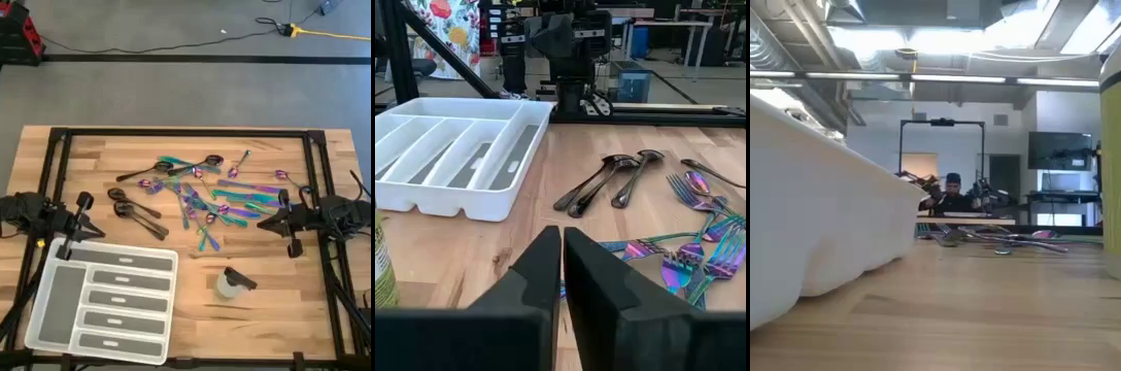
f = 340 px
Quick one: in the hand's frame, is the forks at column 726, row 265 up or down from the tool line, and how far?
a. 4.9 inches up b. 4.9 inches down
b
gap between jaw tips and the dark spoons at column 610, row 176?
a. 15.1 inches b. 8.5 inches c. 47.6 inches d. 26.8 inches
a
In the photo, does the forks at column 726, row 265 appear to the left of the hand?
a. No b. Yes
a
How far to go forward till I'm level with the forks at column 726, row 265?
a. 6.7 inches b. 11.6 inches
a
